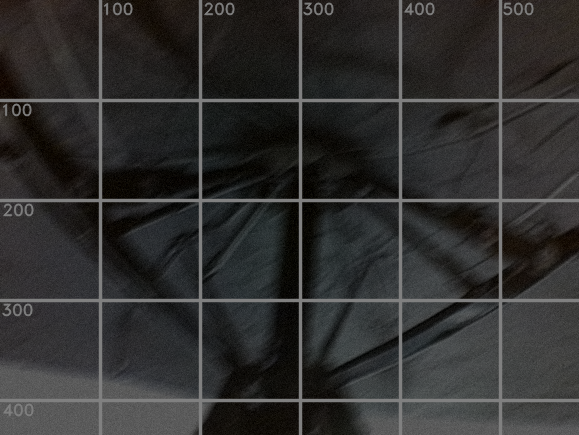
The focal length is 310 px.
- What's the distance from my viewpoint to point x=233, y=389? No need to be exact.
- Roughly 3 in.
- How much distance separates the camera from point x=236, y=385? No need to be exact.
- Roughly 3 in.
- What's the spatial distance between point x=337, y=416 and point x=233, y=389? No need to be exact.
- Roughly 1 in.
